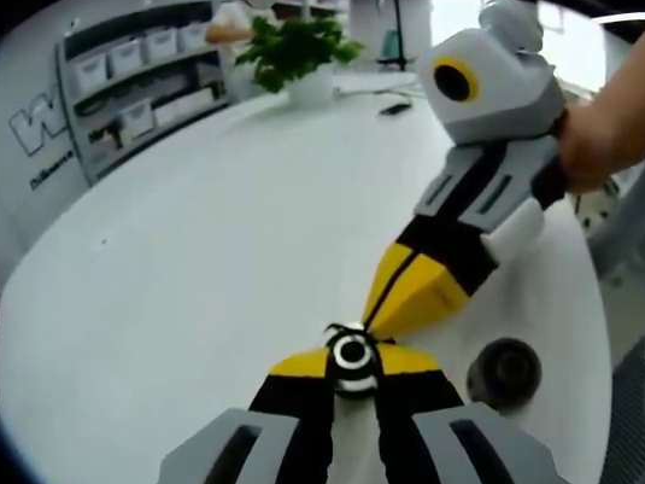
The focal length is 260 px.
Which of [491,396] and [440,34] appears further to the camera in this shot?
[440,34]

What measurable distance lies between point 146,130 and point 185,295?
7.215 ft

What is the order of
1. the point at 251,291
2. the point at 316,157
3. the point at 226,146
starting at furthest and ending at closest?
the point at 226,146 → the point at 316,157 → the point at 251,291

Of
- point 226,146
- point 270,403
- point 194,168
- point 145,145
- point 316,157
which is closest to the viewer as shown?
point 270,403

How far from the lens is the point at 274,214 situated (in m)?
0.267

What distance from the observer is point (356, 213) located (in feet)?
0.803

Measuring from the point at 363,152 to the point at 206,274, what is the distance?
0.271 metres

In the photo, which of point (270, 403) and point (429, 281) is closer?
point (270, 403)

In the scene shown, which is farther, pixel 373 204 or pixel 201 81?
pixel 201 81

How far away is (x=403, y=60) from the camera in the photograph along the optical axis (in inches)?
60.76

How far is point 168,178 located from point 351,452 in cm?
51.7

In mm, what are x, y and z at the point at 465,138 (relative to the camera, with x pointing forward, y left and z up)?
(128, -85, 63)

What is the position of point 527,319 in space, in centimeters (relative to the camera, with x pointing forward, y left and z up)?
(12.7, -13.5, -5.4)

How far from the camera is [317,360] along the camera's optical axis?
99mm

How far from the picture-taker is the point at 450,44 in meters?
0.090

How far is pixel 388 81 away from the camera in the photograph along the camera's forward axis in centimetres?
101.1

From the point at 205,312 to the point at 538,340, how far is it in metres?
0.237

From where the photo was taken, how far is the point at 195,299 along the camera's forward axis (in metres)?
0.191

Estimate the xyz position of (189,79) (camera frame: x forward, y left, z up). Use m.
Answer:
(2.035, 1.447, 1.659)

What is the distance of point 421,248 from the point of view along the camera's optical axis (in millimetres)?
119

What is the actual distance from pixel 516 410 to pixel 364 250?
0.162 metres

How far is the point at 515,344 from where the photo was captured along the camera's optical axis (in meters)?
0.100

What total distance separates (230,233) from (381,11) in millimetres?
5177
